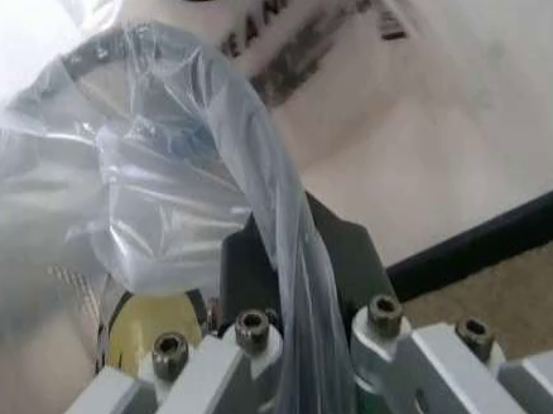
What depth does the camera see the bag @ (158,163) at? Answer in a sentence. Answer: The distance between the lens and the bag @ (158,163) is 154 millimeters.
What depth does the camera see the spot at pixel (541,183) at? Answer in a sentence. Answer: The distance between the lens and the spot at pixel (541,183) is 435 millimeters.
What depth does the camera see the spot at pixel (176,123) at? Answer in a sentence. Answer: The distance between the lens and the spot at pixel (176,123) is 151 millimeters.
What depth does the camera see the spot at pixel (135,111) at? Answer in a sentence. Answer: The distance between the lens and the spot at pixel (135,111) is 153 millimeters.
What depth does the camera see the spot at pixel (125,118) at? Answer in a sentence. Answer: The distance between the lens and the spot at pixel (125,118) is 155 millimeters.
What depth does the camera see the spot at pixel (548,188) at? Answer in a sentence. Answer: The distance between the lens and the spot at pixel (548,188) is 437 millimeters.
